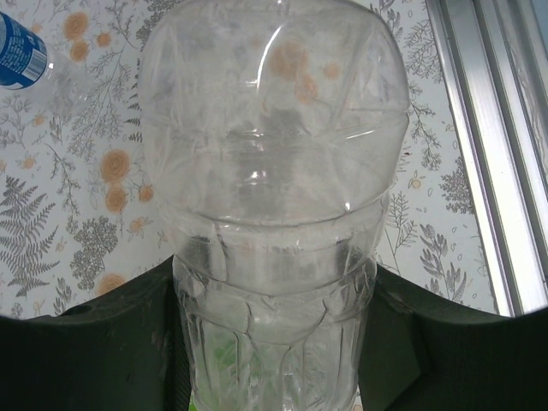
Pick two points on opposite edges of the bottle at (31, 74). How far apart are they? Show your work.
Real span ≈ 5.9 cm
Opposite edges: (20, 92), (50, 47)
Apparent span = √((50 − 20)² + (92 − 47)²) = 54 px
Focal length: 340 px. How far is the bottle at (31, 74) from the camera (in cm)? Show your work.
Distance from the camera = focal length × real span ÷ apparent span = 340 × 5.9 ÷ 54 = 37.1 cm
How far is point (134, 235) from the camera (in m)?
0.378
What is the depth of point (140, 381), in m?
0.080
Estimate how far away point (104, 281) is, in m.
0.378
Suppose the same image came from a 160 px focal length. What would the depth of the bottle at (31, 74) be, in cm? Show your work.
Distance from the camera = focal length × real span ÷ apparent span = 160 × 5.9 ÷ 54 = 17.5 cm
